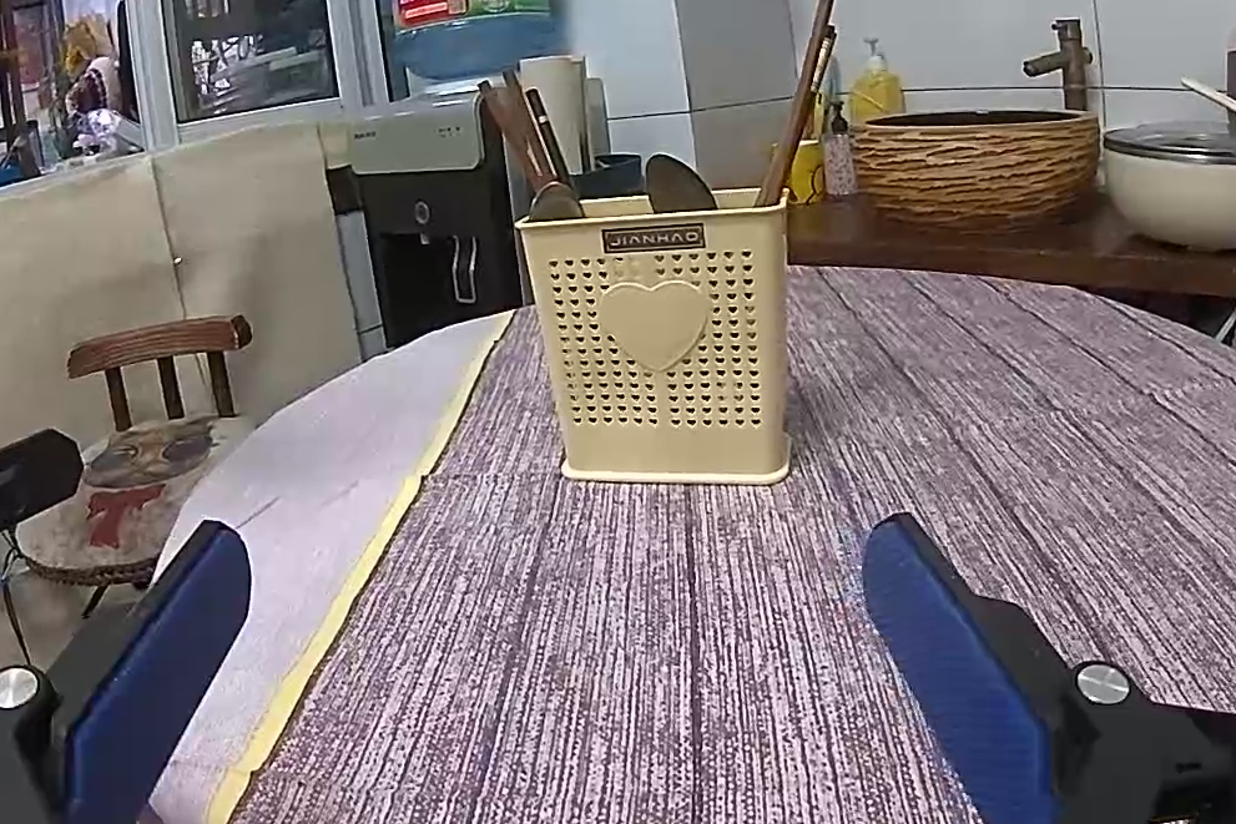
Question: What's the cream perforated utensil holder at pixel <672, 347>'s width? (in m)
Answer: 0.131 m

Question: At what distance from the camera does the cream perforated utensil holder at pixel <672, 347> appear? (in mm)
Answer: 401 mm

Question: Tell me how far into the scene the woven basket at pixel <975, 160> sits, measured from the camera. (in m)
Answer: 0.827 m

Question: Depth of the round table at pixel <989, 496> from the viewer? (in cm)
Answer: 34.7 cm

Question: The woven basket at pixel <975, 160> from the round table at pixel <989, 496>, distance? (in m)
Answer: 0.625 m

